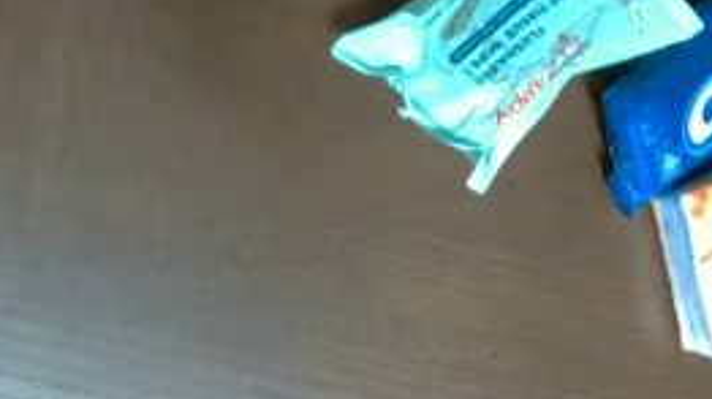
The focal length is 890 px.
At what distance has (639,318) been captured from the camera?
14.82 inches

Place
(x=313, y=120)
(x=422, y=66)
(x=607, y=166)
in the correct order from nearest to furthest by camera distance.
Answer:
1. (x=422, y=66)
2. (x=313, y=120)
3. (x=607, y=166)

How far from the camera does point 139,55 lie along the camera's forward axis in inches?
12.78

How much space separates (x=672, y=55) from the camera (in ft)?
1.130

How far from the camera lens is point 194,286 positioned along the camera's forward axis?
1.091 ft

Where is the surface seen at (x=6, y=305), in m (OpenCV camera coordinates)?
(-0.122, 0.037, 0.318)

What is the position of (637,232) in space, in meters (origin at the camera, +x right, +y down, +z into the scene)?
(0.122, 0.014, 0.374)

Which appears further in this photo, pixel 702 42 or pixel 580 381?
pixel 580 381

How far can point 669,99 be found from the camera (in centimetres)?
34.0

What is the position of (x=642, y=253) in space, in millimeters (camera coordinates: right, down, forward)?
(125, 24, 376)

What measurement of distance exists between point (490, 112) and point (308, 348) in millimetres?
115

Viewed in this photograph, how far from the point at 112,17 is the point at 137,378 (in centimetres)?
13.1

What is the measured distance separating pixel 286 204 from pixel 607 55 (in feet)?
0.436

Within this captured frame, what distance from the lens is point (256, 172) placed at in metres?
0.336

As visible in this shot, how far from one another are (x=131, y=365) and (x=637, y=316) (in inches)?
8.25

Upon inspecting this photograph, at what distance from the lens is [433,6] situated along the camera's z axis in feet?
1.047

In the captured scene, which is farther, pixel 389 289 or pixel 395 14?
pixel 389 289

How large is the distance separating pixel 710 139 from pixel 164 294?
0.223 metres

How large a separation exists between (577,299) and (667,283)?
4.4 cm

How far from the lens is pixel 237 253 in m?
0.336

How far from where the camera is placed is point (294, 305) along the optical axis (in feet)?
1.121

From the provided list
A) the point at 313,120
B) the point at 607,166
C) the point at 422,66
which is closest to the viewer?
the point at 422,66

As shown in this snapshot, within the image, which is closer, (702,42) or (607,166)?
(702,42)
